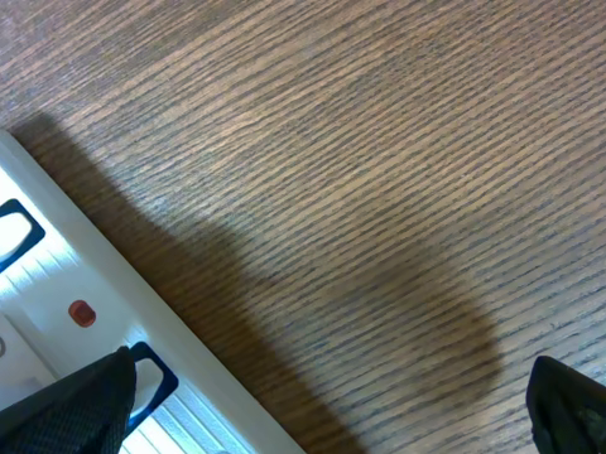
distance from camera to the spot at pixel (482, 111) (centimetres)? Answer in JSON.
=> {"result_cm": 10.7}
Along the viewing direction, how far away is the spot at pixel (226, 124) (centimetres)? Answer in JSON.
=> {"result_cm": 12.3}
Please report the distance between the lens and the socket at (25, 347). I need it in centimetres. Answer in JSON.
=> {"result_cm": 10.4}
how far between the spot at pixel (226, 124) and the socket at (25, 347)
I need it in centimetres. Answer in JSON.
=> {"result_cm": 7.7}
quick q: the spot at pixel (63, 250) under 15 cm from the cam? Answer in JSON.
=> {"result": true}
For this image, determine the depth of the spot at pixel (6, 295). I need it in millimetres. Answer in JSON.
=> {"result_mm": 113}
